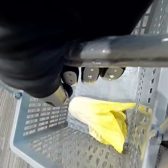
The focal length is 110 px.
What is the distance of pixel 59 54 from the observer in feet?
0.191

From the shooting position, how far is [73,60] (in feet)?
0.216

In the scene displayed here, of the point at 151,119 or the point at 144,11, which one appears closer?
the point at 144,11

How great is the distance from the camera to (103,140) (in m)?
0.297

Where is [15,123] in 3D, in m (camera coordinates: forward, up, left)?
(0.234, -0.096, 0.164)

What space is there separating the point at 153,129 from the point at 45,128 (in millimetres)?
282

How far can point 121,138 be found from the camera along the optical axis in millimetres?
273

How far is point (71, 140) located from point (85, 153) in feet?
0.176

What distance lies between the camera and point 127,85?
36.9 centimetres

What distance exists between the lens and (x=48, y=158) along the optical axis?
8.73 inches

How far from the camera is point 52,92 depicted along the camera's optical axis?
0.077 metres

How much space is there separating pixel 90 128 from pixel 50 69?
359 mm

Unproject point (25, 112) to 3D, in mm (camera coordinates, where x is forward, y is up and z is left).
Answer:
(252, -72, 148)

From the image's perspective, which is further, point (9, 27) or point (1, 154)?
point (1, 154)

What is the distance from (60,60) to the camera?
0.206ft

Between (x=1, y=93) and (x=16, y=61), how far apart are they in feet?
4.470

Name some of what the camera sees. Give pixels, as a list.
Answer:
- yellow leafy vegetable (103, 118)

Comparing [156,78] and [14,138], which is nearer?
[156,78]
